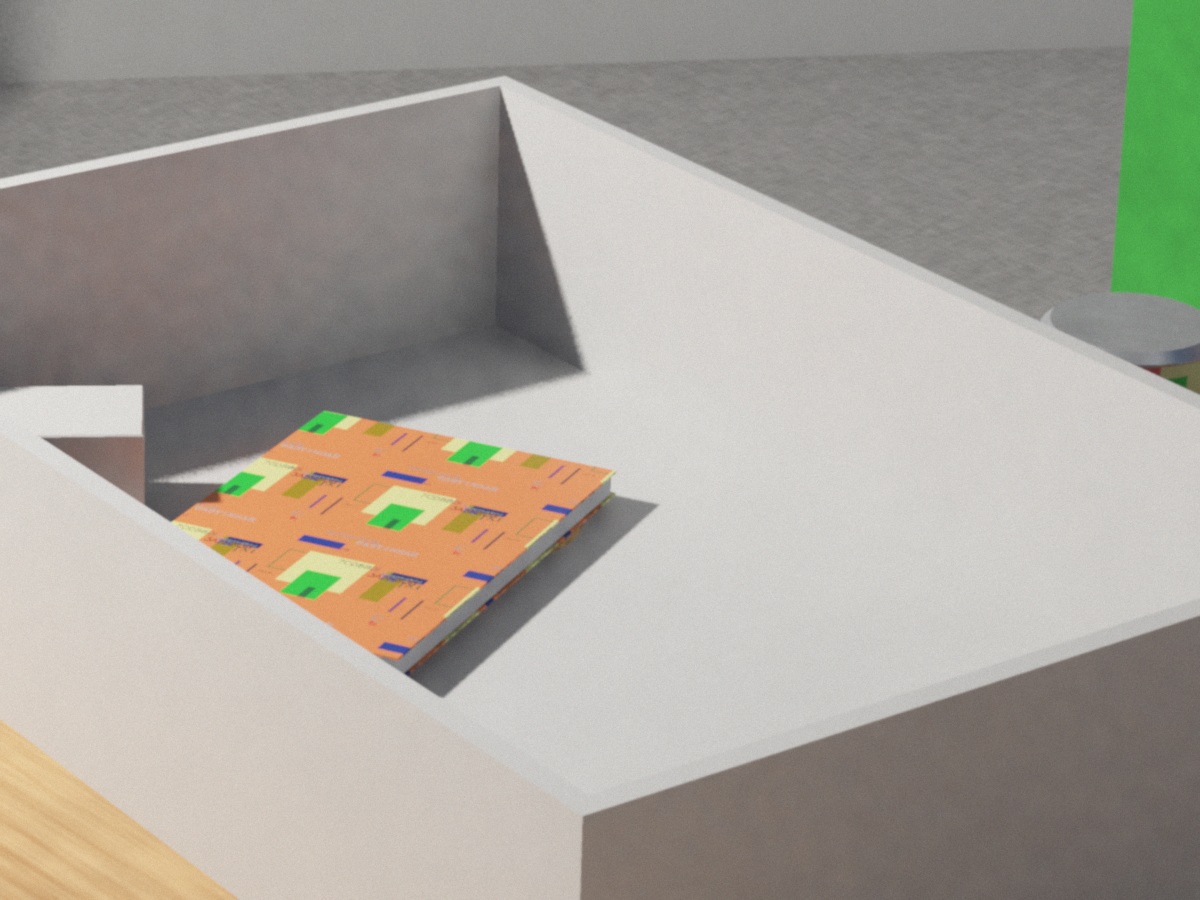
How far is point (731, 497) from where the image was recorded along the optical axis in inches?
72.85

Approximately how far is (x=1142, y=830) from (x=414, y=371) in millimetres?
570

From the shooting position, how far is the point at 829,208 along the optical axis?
4733mm

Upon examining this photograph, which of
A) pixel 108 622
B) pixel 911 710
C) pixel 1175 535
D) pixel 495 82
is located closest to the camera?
pixel 911 710

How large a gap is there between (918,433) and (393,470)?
0.222m

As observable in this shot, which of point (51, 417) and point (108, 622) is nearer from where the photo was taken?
point (108, 622)

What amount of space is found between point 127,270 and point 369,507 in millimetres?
179

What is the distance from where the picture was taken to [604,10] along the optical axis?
515.3cm

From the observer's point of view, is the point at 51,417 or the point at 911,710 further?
the point at 51,417

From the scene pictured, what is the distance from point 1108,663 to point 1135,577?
0.245 meters

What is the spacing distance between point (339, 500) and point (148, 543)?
28.3cm

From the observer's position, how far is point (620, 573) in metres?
1.776

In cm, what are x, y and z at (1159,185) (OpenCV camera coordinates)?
(44.3, -20.9, 344.2)

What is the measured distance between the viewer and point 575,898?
134.6 cm

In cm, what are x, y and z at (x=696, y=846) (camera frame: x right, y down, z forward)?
(3.0, 12.5, 136.7)

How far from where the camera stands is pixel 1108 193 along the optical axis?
189.09 inches

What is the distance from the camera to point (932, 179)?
4.829 metres

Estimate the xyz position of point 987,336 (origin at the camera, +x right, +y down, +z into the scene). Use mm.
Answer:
(155, -45, 1740)

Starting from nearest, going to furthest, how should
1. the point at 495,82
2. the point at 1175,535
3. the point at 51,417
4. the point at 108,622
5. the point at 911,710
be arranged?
the point at 911,710 < the point at 108,622 < the point at 1175,535 < the point at 51,417 < the point at 495,82

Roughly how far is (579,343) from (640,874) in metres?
0.645

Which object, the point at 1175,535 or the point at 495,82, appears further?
the point at 495,82

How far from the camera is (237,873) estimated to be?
152.0 cm

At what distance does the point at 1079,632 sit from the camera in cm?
173.4
